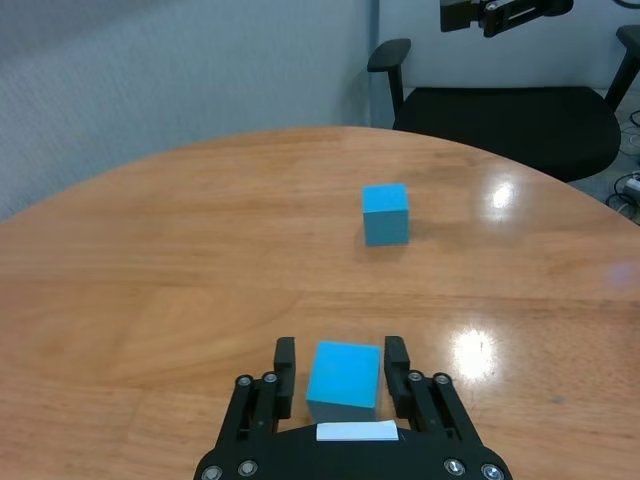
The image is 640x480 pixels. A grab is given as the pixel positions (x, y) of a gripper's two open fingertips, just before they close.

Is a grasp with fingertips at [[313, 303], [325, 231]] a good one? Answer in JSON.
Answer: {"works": false, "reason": "misses"}

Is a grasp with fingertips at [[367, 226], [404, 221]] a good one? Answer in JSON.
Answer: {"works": false, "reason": "too_narrow"}

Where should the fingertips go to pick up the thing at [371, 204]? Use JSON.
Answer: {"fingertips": [[349, 226], [423, 221]]}

